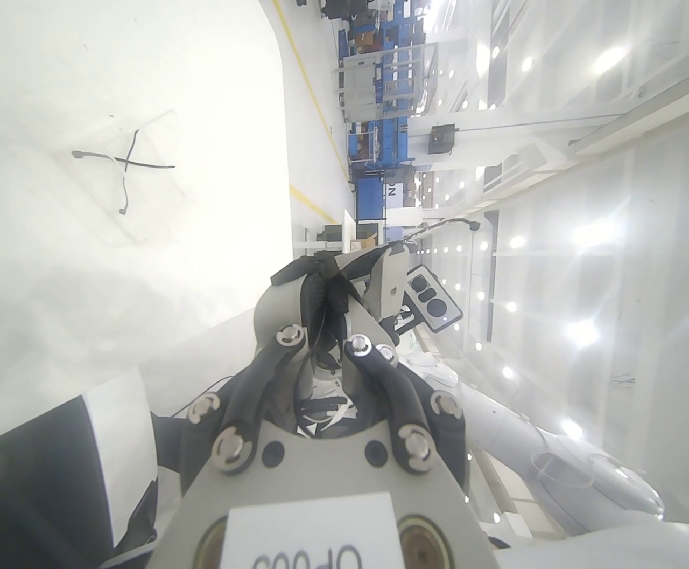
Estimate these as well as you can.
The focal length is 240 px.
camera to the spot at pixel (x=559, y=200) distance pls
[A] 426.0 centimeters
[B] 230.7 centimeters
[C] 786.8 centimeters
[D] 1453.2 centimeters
[A]
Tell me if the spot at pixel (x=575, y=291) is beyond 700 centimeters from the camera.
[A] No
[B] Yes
[A]
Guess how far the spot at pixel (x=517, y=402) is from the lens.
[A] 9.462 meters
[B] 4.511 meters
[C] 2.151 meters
[B]
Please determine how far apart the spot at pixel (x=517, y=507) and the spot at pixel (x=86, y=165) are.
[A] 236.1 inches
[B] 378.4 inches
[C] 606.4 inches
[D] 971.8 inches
[A]
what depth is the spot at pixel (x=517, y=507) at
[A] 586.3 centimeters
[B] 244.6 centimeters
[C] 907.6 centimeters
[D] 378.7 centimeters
[D]
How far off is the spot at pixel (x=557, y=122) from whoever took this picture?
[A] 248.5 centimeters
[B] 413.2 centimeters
[B]
